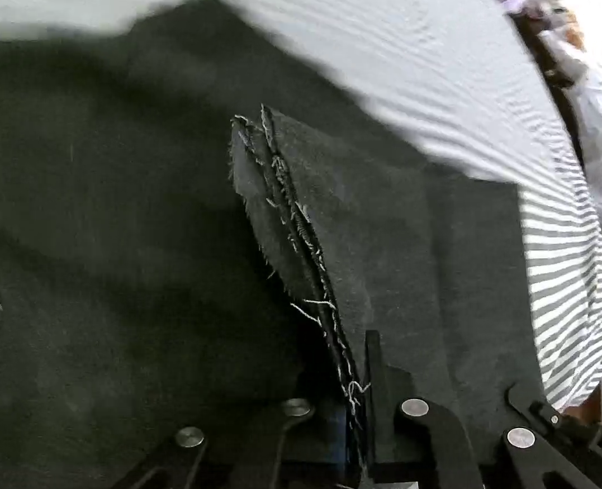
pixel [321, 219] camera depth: 12.5 cm.
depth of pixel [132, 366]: 10.3 cm.
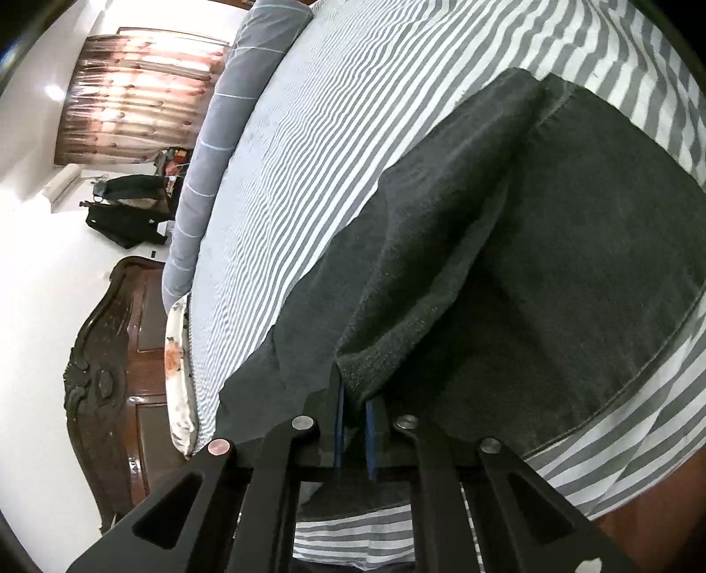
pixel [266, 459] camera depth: 6.2 cm.
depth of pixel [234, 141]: 78.0 cm.
